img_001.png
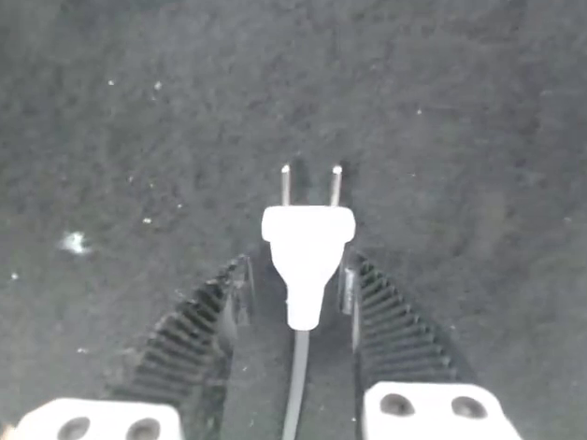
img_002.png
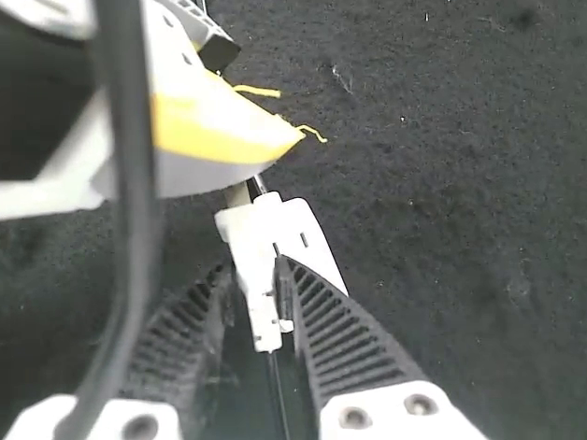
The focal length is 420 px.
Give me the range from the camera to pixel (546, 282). About 0.202 m
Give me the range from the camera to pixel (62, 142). About 0.072 m
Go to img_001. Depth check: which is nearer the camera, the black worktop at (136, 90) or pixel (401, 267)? The black worktop at (136, 90)
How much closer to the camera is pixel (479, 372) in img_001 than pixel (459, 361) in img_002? 0.039 m
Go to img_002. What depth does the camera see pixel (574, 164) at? About 0.222 m
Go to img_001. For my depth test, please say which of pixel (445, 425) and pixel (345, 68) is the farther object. Pixel (345, 68)
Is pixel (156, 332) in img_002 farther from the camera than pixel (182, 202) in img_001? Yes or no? No
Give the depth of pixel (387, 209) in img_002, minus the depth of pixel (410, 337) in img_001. 0.104 m
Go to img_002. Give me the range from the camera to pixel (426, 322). About 0.189 m
